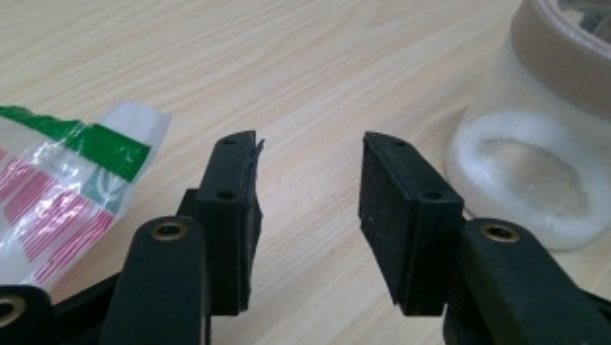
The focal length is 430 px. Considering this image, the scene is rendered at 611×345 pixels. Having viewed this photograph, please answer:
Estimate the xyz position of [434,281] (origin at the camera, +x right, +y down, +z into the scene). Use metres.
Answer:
(0.025, 0.022, 0.085)

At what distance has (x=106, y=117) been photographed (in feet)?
0.44

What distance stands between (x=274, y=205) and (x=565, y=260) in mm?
132

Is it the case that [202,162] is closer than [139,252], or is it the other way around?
[139,252]

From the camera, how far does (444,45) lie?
295 millimetres

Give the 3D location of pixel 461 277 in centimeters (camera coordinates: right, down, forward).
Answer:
(2.8, 1.9, 7.8)

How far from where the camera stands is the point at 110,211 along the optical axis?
0.384ft

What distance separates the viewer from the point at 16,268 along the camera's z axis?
0.11 meters

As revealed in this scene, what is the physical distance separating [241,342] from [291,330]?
0.78 inches

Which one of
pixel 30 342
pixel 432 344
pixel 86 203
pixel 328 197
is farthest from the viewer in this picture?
pixel 328 197

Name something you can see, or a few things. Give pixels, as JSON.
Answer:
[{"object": "clear lidded glass jar", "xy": [590, 100]}]

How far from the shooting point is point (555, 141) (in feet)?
0.52

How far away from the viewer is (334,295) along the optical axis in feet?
0.57

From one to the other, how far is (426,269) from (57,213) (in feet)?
0.33

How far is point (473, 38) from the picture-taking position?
0.30 m

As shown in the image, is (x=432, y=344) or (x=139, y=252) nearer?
(x=139, y=252)

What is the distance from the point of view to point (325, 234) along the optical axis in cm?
19.2

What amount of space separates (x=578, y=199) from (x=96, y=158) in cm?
17.6
